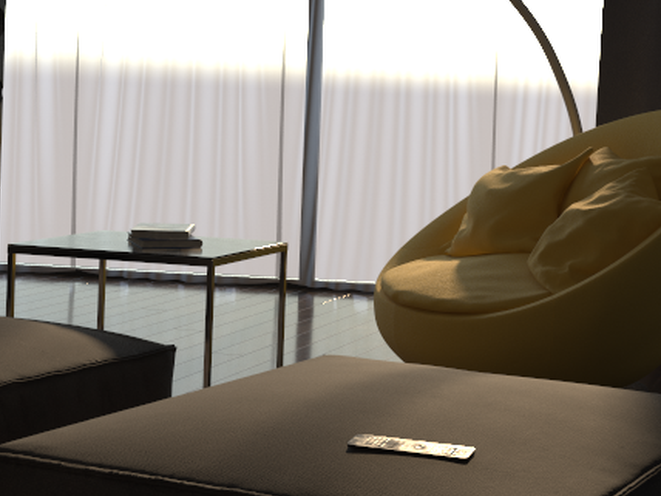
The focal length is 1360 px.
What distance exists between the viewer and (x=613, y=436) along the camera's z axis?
7.98 feet

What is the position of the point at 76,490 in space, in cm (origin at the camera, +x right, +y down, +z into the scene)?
(-40, 39, 238)

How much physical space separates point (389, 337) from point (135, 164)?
3065mm

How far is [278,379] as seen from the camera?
2845mm

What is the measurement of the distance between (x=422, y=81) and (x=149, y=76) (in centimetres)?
141

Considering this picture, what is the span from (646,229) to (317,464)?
7.01ft

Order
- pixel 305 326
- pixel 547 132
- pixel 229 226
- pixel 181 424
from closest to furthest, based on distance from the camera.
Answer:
pixel 181 424, pixel 305 326, pixel 547 132, pixel 229 226

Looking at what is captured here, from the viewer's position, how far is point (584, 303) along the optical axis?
397cm

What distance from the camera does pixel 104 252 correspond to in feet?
12.5

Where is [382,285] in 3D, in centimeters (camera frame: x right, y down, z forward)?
(18, 13, 476)

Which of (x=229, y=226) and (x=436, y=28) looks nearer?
(x=436, y=28)

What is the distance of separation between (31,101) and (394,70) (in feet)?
6.34

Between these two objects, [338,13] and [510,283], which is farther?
[338,13]

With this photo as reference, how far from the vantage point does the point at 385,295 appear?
4747 mm

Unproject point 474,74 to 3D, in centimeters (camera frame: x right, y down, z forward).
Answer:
(70, -86, 675)

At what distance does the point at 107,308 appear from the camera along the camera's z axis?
6.48m

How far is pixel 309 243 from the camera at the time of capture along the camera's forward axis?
712cm

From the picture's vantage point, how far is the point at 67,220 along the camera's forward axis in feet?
24.5

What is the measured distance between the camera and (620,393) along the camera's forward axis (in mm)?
2767

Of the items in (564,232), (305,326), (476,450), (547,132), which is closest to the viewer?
(476,450)

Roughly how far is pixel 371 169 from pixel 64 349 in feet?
12.6

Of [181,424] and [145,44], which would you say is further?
[145,44]

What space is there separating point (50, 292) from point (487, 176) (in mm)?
2649
